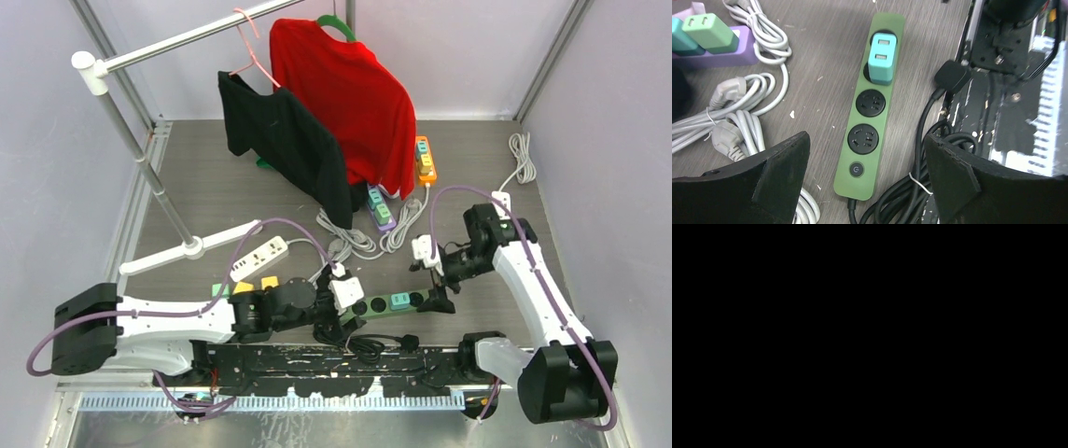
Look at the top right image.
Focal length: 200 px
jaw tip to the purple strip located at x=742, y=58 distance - 25.5cm.
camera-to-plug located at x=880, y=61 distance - 20.8cm.
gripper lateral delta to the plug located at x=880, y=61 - 1.3cm to the right.
